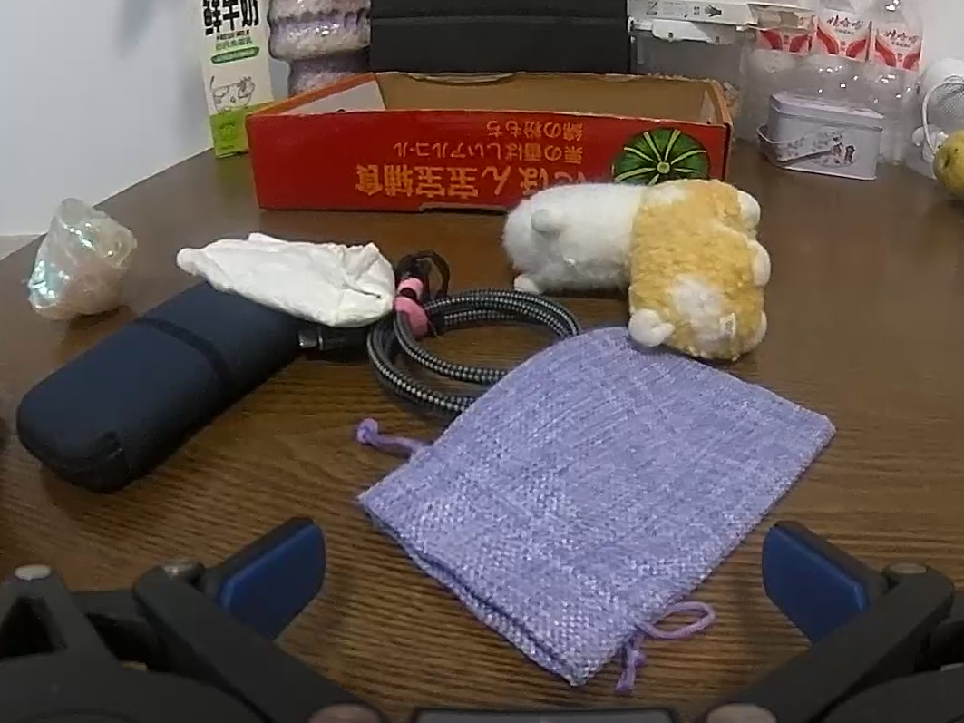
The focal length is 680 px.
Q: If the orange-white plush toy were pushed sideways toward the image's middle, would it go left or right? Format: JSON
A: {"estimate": "left"}
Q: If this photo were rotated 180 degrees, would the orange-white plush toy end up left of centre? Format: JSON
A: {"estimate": "yes"}
